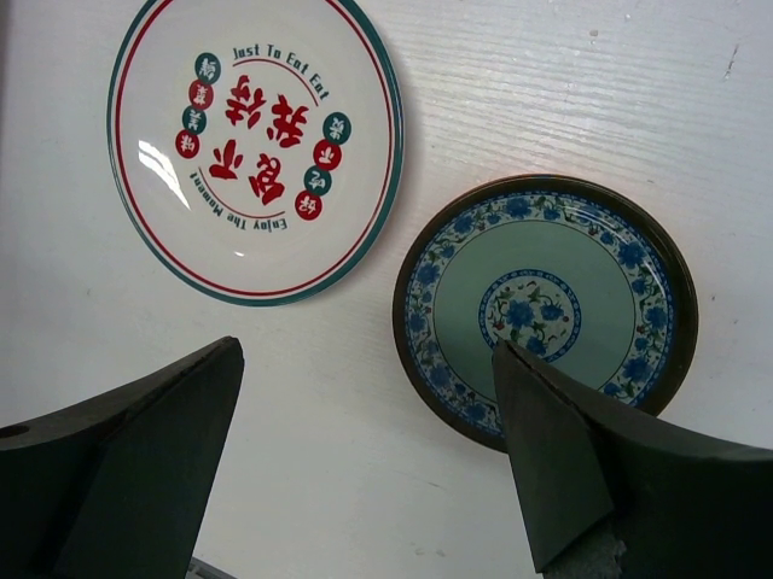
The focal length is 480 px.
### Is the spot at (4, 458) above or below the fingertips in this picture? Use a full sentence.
The spot at (4, 458) appears below the fingertips in the picture.

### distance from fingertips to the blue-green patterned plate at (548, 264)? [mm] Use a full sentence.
Distance from the claw tips to the blue-green patterned plate at (548, 264) is estimated at 138 millimetres.

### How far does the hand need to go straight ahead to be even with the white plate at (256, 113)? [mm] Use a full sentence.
The fingertips would draw even with the white plate at (256, 113) after a forward move of 192 millimetres.

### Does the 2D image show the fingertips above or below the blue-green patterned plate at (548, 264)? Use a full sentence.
The fingertips appear below the blue-green patterned plate at (548, 264) in the 2D image.

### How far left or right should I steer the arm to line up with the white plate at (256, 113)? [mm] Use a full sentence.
In the left-right direction, the white plate at (256, 113) is displaced from the claw by 76 millimetres left.

